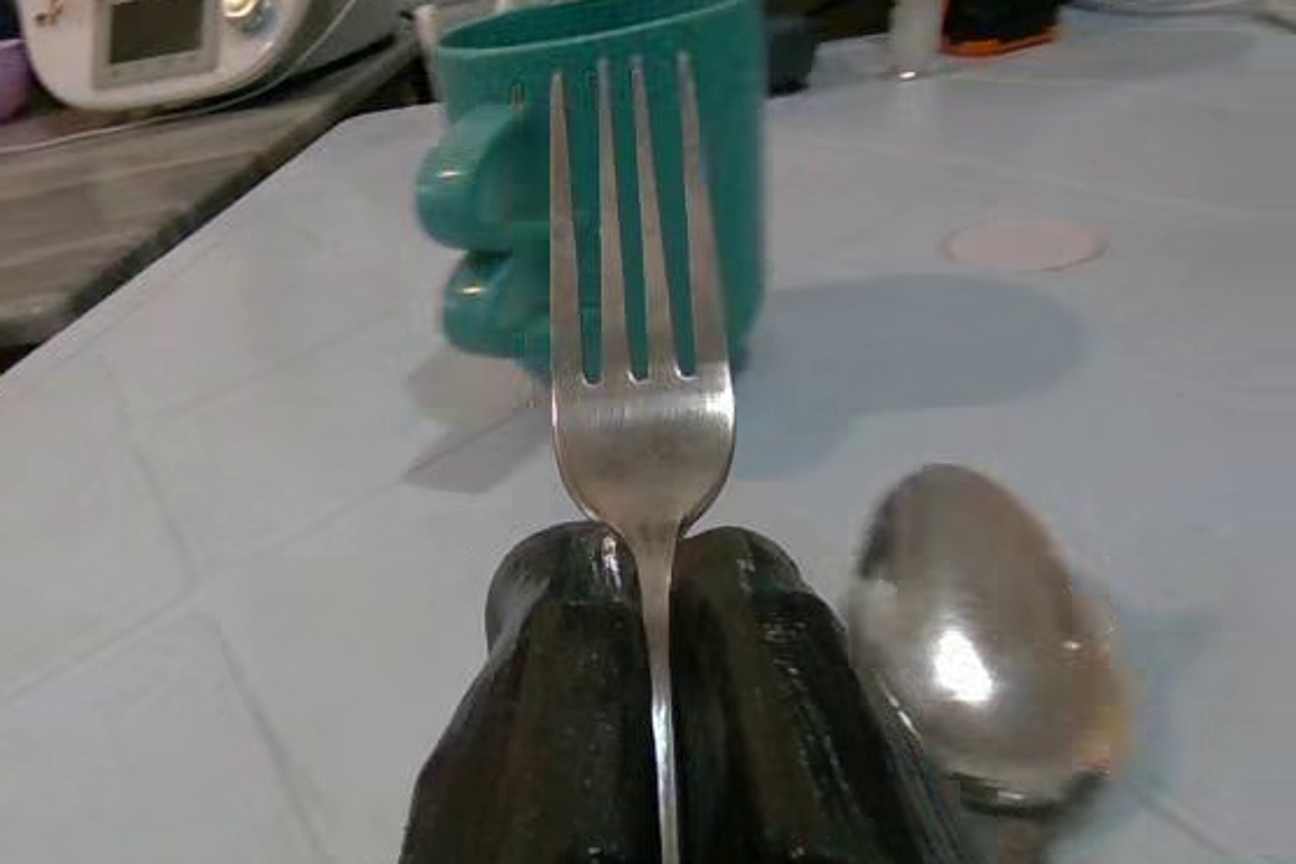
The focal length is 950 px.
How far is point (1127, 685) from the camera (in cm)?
15.6
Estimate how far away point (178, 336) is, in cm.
37.7
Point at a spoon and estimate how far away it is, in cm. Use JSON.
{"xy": [977, 636], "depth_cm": 14.3}
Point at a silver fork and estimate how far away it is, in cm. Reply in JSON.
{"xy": [639, 443], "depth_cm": 11.7}
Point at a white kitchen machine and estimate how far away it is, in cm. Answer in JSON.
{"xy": [122, 31], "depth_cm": 79.2}
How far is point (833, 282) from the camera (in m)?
0.310
